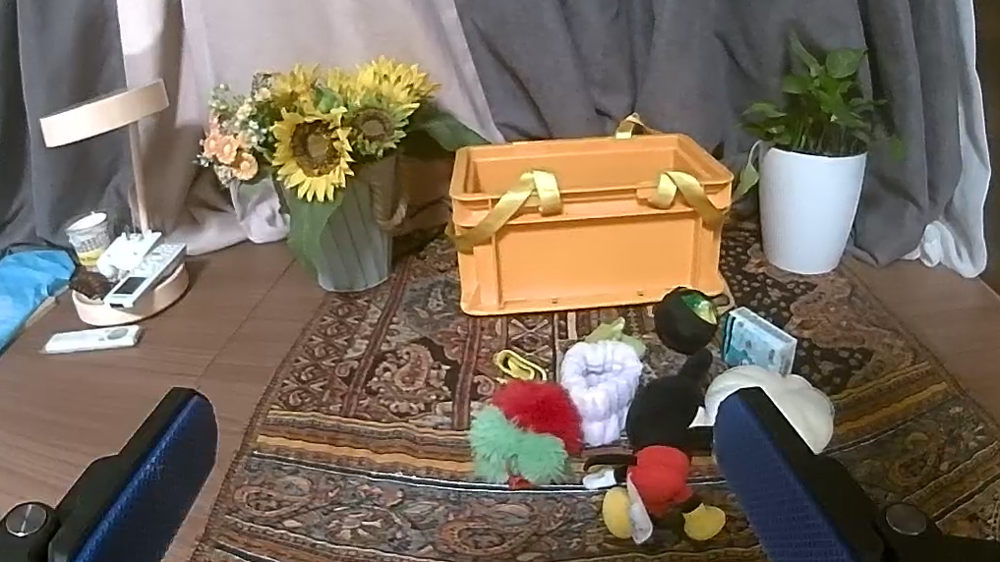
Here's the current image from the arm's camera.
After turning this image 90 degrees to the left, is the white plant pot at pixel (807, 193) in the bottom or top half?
top
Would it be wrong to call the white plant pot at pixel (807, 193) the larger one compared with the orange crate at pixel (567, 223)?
yes
